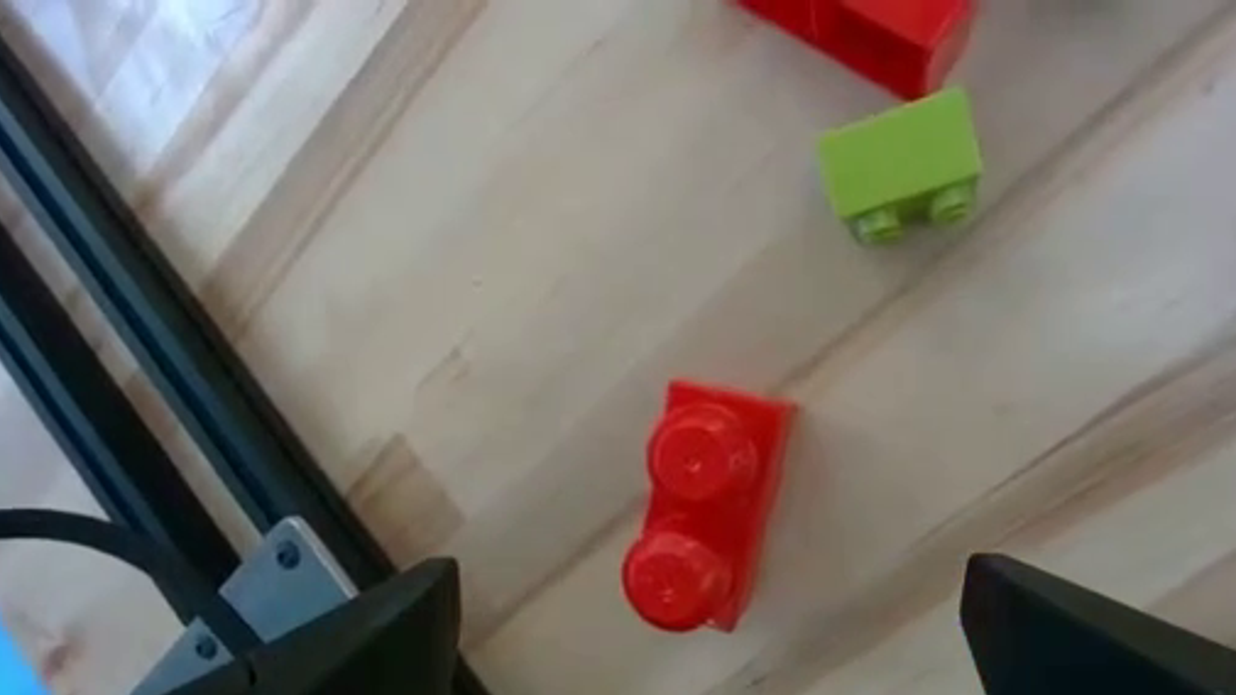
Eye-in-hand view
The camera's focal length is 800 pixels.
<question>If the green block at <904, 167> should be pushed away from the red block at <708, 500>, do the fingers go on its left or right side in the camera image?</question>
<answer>Left.</answer>
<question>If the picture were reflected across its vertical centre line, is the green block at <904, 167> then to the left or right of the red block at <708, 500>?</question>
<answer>Left.</answer>
